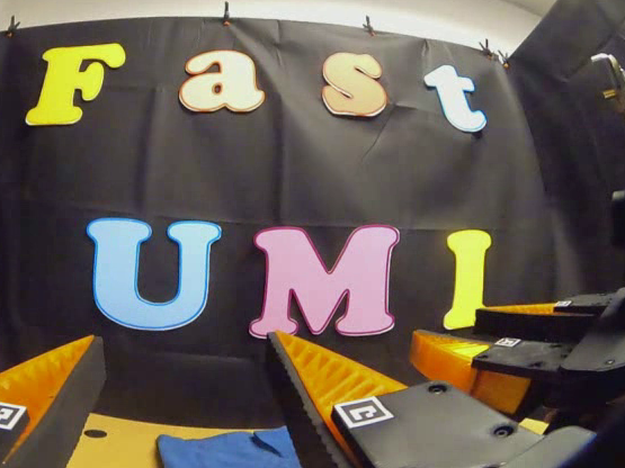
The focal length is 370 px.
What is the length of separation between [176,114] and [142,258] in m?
0.447

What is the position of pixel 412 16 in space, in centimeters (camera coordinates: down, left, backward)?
(-107.8, -58.1, -137.6)

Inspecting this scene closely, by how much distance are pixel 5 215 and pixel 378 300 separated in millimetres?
1030

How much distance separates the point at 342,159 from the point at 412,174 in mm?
211

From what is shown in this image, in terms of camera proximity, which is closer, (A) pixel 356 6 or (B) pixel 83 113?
(B) pixel 83 113

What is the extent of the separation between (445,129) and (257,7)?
0.935 metres

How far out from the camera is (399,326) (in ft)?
2.985

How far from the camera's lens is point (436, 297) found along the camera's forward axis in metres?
0.940

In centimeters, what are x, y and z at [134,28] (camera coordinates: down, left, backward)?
(-72.4, 50.2, -83.8)

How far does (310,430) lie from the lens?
88mm

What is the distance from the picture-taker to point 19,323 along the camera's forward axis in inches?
27.78

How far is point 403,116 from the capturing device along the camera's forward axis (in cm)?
100.0

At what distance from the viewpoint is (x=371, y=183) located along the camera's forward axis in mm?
938

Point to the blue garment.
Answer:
(226, 459)

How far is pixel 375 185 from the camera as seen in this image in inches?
37.04

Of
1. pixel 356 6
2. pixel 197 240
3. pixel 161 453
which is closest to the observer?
pixel 161 453

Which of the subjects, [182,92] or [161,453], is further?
[182,92]

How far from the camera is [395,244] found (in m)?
0.926
